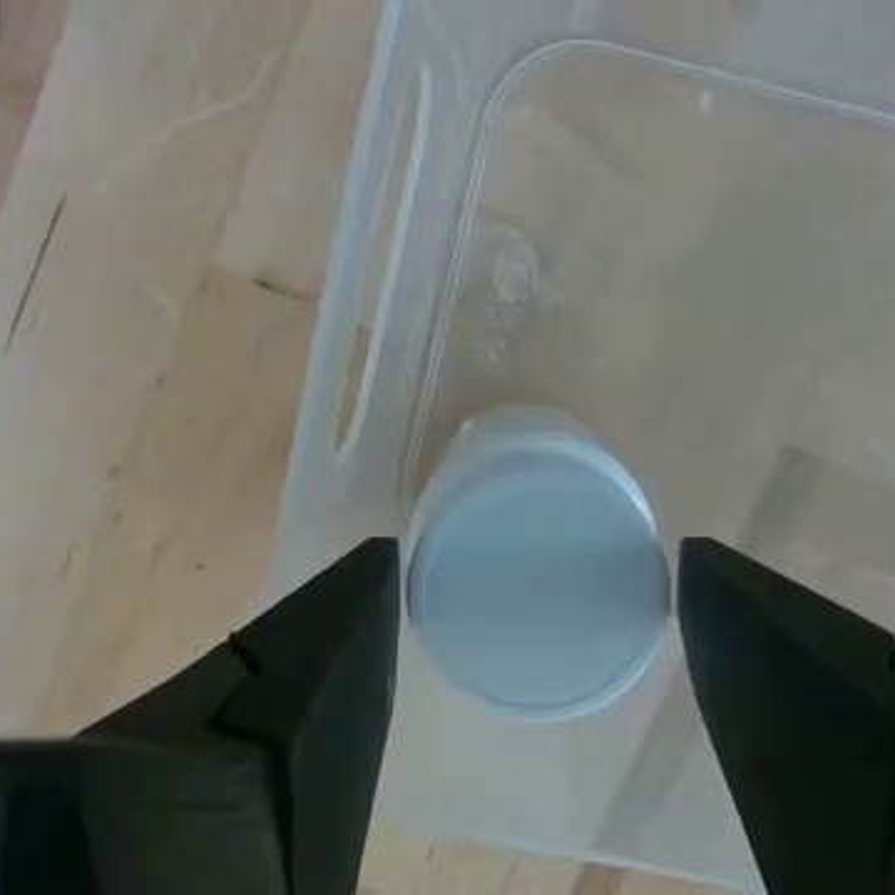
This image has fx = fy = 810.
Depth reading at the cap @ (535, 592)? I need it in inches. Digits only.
3.6

